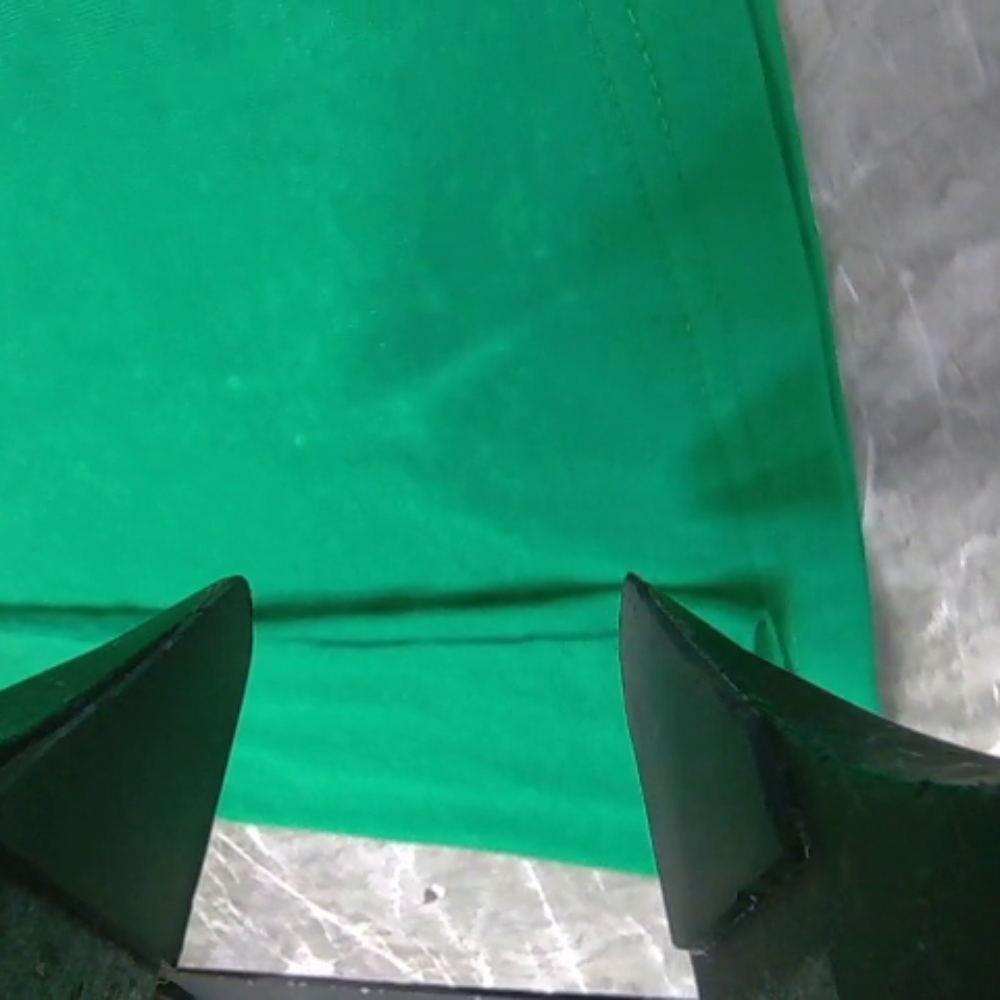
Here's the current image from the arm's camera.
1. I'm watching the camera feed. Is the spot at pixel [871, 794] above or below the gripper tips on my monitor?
below
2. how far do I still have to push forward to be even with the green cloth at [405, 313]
4.3 centimetres
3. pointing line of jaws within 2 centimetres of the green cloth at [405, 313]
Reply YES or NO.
NO
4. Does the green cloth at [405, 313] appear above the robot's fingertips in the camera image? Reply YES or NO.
YES
